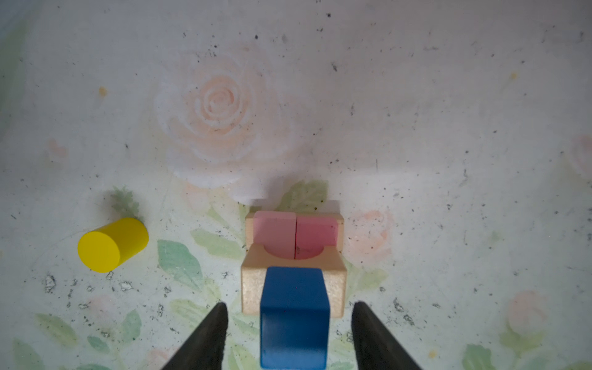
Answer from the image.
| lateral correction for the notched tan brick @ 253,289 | 19 millimeters to the left. |
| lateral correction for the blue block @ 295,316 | 3 millimeters to the right. |
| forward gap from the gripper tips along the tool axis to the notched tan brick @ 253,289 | 21 millimeters. |
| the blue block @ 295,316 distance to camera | 85 millimeters. |
